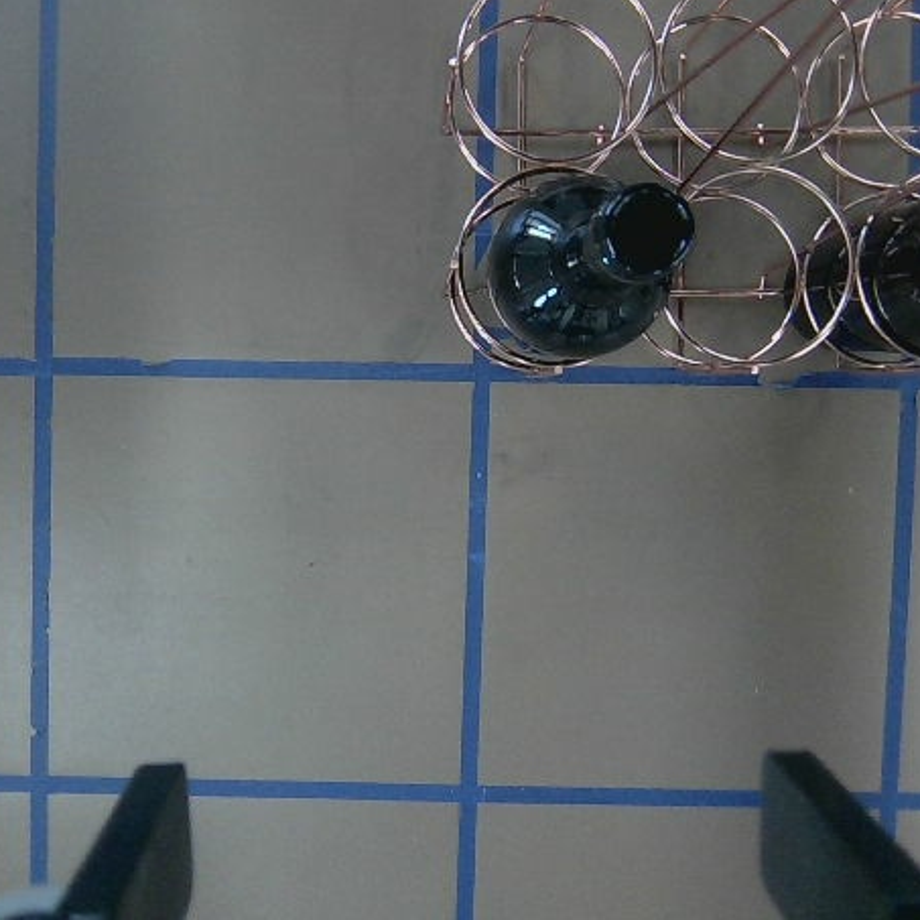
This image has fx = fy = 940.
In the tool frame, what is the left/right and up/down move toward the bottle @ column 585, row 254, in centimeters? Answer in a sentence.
The in-plane displacement from the gripper axis to the bottle @ column 585, row 254 amounts to 4.6 centimeters to the right and 10.1 centimeters up.
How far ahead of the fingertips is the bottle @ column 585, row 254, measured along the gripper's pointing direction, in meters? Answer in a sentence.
The approach-axis offset between the TCP and the bottle @ column 585, row 254 is 0.143 meters.
